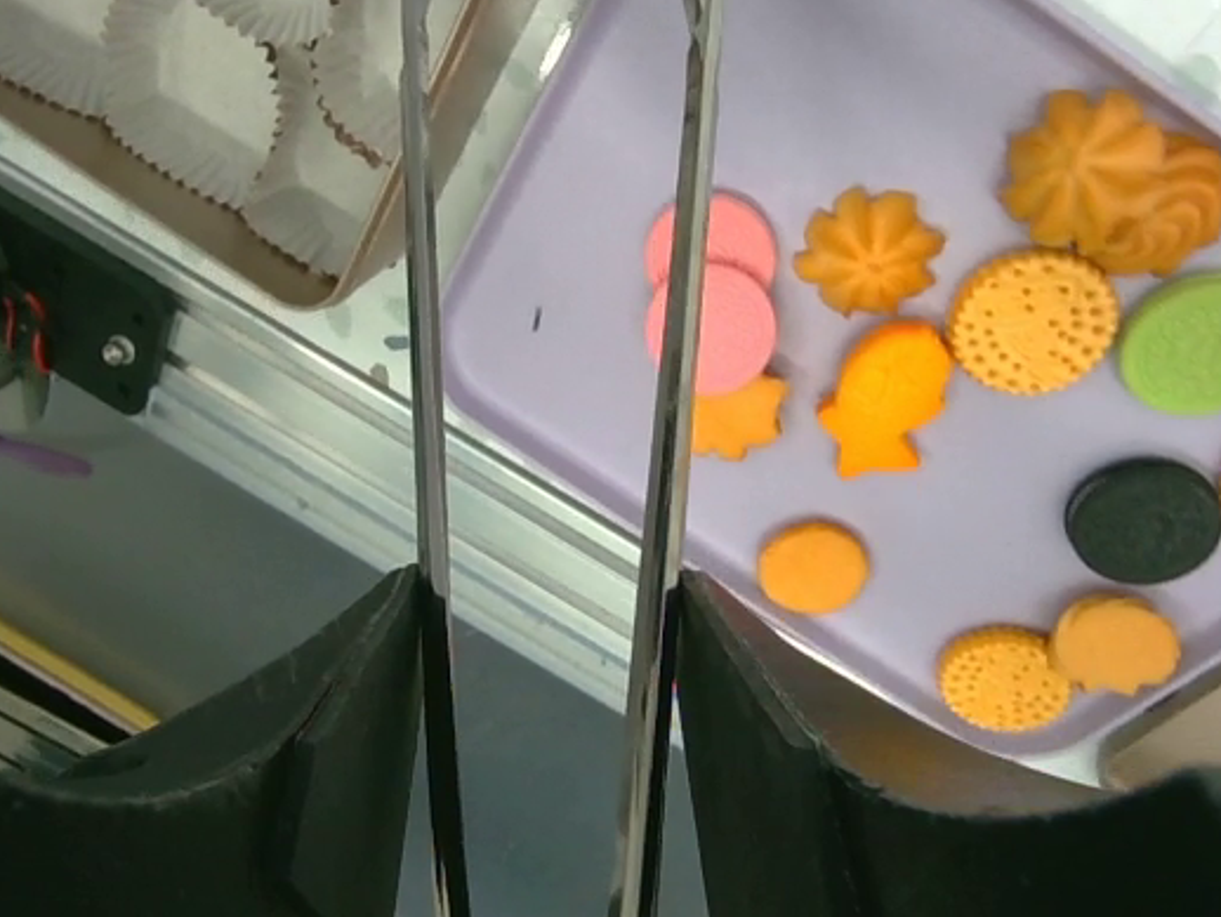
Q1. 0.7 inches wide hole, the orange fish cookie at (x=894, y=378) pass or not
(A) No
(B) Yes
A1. A

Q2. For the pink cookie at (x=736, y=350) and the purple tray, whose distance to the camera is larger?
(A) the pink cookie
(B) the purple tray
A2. A

